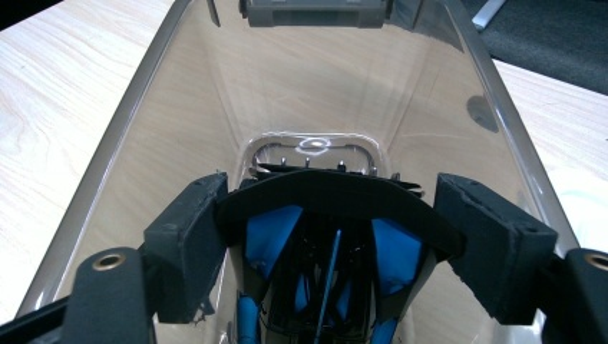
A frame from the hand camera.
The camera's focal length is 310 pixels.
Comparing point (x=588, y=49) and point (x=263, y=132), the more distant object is point (x=588, y=49).
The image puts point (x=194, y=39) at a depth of 18.8cm.
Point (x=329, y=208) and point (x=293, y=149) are 20.4cm apart.
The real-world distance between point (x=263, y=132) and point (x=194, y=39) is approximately 11.3cm.
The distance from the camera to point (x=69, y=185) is 26.4cm.
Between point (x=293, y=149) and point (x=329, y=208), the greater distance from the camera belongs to point (x=293, y=149).
